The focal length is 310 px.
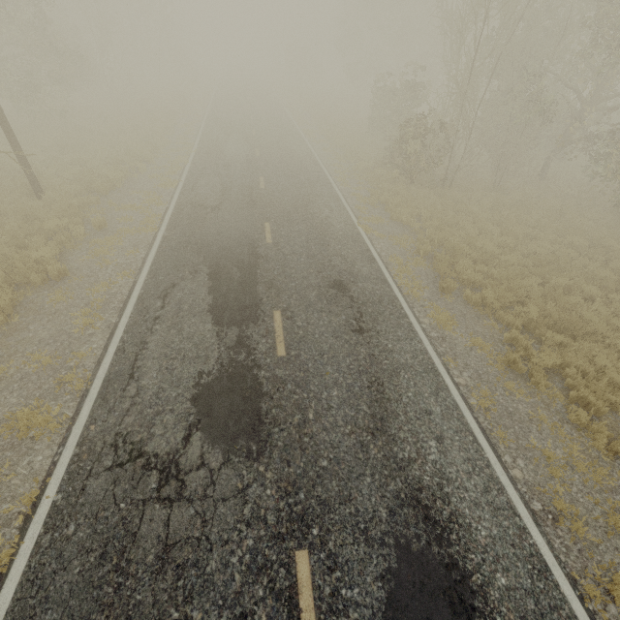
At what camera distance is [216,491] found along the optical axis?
15.5 feet

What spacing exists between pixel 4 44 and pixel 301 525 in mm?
28617

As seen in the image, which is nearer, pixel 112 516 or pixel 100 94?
pixel 112 516

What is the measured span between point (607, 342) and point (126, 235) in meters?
14.9

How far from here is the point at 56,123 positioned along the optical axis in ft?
64.1

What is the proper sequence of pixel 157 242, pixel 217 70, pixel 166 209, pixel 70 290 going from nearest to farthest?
1. pixel 70 290
2. pixel 157 242
3. pixel 166 209
4. pixel 217 70

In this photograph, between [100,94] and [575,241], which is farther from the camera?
[100,94]

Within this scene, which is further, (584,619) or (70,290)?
(70,290)

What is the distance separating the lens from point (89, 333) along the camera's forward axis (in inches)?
284

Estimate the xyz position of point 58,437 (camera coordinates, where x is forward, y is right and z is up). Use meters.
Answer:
(5.36, -4.35, -2.20)

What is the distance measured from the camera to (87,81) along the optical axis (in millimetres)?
21797

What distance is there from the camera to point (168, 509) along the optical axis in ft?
14.9

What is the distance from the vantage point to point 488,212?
557 inches

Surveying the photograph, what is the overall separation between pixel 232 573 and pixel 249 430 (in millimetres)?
1959

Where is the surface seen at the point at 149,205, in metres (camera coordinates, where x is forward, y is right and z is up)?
(12.37, -6.40, 4.15)

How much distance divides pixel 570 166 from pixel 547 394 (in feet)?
79.1

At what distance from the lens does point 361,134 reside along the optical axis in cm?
2439

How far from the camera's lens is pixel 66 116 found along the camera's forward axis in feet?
66.8

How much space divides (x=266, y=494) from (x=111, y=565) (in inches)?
82.9

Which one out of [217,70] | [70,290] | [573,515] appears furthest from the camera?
[217,70]

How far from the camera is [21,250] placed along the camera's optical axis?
9.23 metres
